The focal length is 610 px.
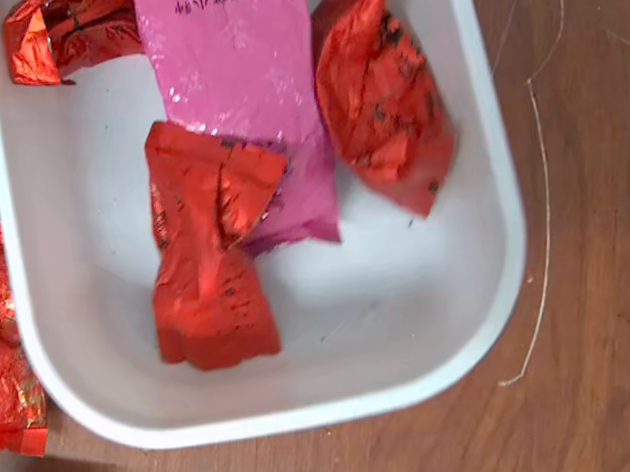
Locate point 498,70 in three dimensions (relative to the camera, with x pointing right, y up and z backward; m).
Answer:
(0.070, 0.063, -0.271)

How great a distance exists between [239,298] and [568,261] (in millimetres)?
130

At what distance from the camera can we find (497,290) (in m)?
0.206

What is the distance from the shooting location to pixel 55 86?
249mm

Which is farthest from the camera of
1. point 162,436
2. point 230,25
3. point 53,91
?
point 53,91

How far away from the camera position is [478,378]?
26.2 centimetres

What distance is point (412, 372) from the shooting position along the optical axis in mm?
209

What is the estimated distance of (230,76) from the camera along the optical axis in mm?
227

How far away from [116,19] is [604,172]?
0.662ft

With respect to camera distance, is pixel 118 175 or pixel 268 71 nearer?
pixel 268 71

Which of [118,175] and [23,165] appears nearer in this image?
[23,165]

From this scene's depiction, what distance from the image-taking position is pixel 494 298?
0.674 ft

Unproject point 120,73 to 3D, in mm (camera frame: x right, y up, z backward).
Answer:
(-88, 68, -263)

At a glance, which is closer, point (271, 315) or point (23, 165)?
point (23, 165)

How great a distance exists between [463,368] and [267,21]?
130mm

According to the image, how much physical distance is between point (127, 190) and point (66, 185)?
0.027 meters

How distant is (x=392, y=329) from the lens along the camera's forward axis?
0.808 ft

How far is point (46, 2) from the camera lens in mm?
220

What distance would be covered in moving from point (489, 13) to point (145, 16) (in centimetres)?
14.1

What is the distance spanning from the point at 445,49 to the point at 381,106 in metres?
0.027

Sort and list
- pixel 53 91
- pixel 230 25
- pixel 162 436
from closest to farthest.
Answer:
pixel 162 436
pixel 230 25
pixel 53 91

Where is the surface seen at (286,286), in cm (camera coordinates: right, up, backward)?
(-1.4, -1.9, -26.0)

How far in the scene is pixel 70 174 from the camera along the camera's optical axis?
24.9cm
